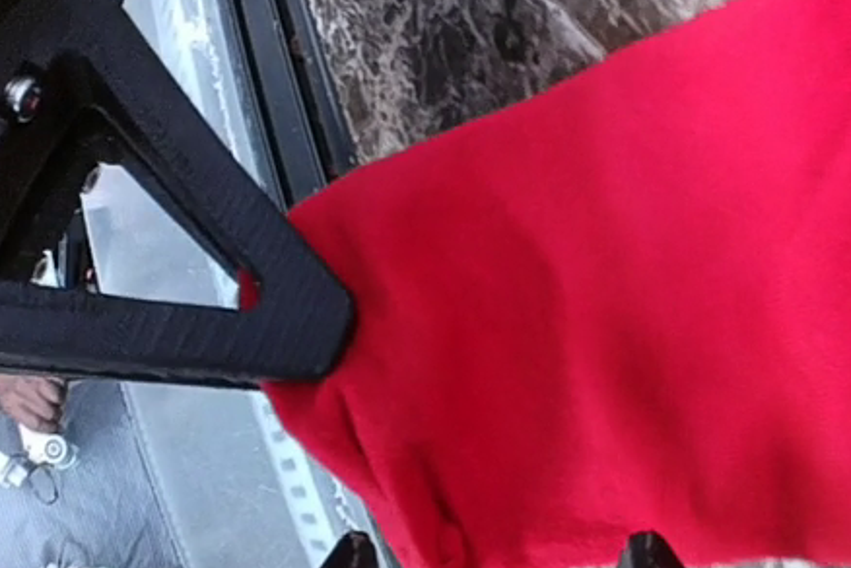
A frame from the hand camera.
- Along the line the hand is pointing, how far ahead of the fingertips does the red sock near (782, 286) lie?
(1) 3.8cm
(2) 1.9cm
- 2
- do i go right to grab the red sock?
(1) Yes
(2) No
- 1
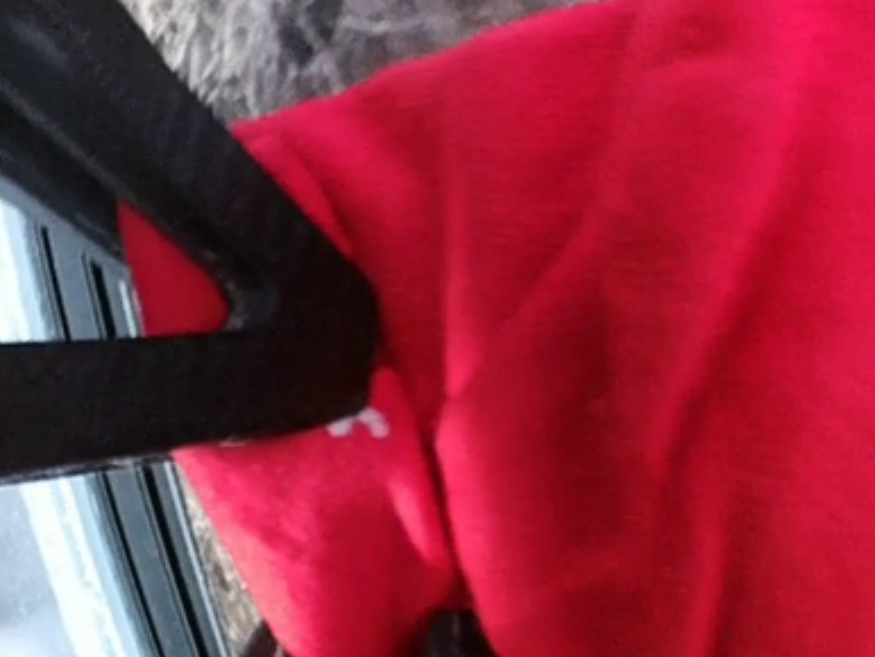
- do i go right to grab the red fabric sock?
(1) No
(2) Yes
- 2
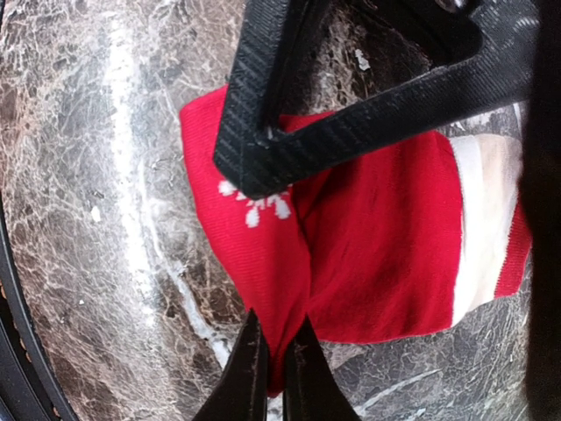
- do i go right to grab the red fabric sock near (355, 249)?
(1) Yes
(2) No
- 1
